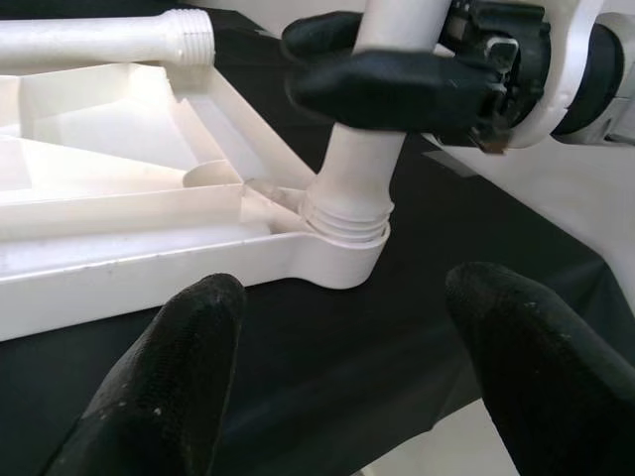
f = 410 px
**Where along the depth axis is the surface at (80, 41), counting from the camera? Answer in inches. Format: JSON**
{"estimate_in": 13.4}

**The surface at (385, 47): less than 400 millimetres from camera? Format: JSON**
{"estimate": true}

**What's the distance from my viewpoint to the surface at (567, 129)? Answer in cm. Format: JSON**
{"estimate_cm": 17.7}

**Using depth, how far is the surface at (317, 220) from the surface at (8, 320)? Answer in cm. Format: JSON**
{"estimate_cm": 15.0}

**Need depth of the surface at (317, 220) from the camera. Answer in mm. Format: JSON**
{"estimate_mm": 221}

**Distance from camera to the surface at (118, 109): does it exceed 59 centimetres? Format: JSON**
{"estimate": false}

